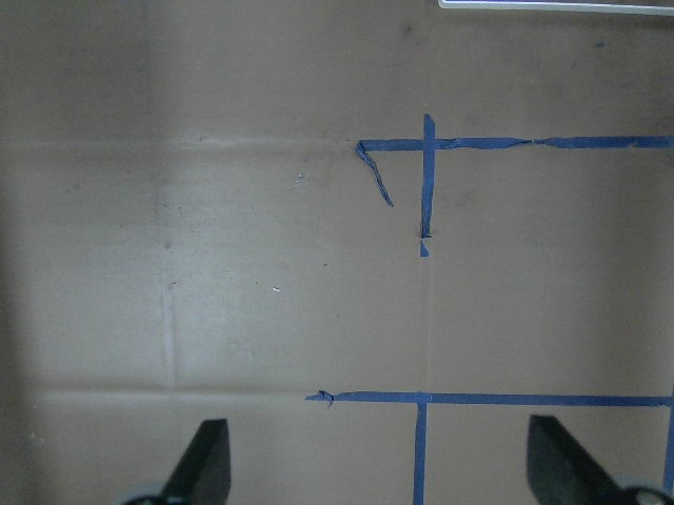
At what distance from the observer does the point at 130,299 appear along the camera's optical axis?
47.8 centimetres

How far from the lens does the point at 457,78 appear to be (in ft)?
1.41

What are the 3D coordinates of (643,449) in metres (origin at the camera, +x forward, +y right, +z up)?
(0.471, 0.295, -0.191)

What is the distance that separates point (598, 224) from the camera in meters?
0.44

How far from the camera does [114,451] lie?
50.4 centimetres

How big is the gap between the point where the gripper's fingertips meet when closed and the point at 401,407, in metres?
0.34

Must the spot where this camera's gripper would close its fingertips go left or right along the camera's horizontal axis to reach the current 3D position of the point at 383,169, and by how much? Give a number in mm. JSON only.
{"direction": "right", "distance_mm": 29}

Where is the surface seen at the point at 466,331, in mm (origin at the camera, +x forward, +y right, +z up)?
(464, 120, -75)

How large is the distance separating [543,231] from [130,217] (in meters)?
0.39

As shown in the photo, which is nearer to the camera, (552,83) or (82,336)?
(552,83)

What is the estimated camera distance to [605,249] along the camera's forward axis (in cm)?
44.5

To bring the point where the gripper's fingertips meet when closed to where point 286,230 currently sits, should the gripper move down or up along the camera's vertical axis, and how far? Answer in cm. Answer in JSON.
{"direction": "up", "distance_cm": 7.8}

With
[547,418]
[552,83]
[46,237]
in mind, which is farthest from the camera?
[46,237]

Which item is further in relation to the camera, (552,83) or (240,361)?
(240,361)

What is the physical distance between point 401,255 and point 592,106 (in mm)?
211

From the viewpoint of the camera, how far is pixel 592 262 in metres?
0.45

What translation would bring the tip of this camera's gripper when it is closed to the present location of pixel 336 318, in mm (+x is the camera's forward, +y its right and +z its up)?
(309, -14, -5)

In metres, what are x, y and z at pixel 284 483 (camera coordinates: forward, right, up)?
(0.498, -0.055, -0.235)

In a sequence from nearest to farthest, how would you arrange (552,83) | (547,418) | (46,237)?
(547,418)
(552,83)
(46,237)

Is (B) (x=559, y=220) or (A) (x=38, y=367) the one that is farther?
(A) (x=38, y=367)

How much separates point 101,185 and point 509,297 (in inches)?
15.61

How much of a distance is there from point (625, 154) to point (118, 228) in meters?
0.47

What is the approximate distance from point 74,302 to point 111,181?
0.13 m

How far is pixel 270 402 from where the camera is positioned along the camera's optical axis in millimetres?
485

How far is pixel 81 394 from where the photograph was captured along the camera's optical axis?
496 millimetres

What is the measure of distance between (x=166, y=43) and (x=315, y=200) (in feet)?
0.63

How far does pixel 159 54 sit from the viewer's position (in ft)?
1.45
